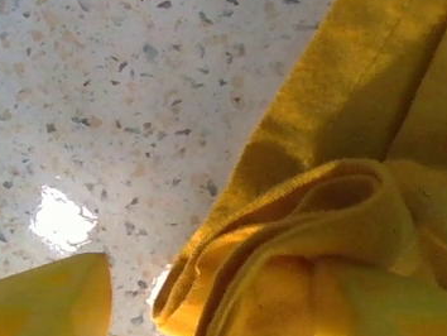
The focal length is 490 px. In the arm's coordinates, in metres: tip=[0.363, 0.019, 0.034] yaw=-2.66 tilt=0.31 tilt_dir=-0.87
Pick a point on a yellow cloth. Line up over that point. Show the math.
Yellow cloth: at (329, 203)
Going straight down, the gripper lands at: (209, 282)
Offset right in the image ≈ 0.022 m
Offset up in the image ≈ 0.016 m
Image right, in the arm's axes = (cos(yaw), sin(yaw)) = (cos(-2.66), sin(-2.66)) = (-0.886, -0.463)
Image up, in the arm's axes = (-sin(yaw), cos(yaw)) = (0.463, -0.886)
Move = offset right × image right + offset up × image up = 0.022 × (-0.886, -0.463) + 0.016 × (0.463, -0.886) = (-0.012, -0.024) m
Goal = tip + move = (0.363, 0.019) + (-0.012, -0.024) = (0.351, -0.005) m
Distance to move = √((-0.012)² + (-0.024)²) = 0.027 m
Lined up to begin with (within 0.02 m)? 0.027 ≥ 0.02, so no
